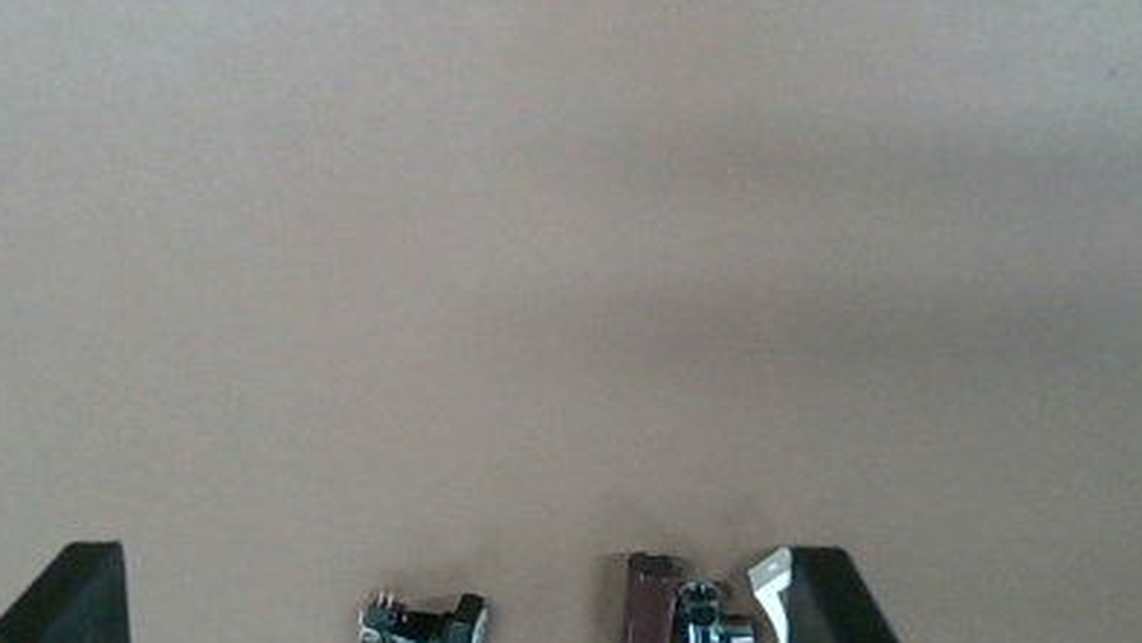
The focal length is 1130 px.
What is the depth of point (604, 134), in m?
0.583
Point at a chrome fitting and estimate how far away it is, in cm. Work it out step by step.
Position in the image: (702, 638)
Edge pixels: (679, 641), (755, 641)
Apparent size = 755 - 679 = 76 px
Actual size ≈ 4.1 cm
Distance = focal length × actual size / apparent size = 1130 × 4.1 / 76 = 61.0 cm
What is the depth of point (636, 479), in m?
0.604
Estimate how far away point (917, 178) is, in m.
0.588
